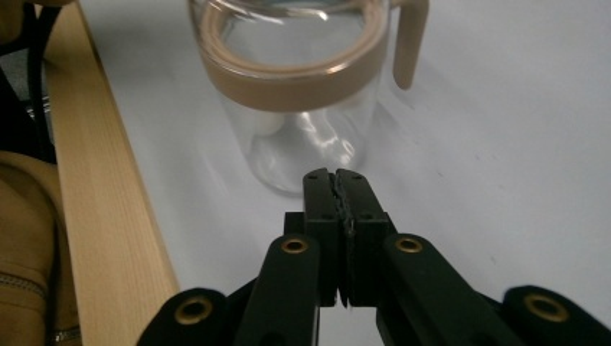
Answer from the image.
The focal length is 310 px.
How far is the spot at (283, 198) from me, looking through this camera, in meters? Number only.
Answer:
0.184
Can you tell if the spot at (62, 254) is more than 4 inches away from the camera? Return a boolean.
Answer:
True
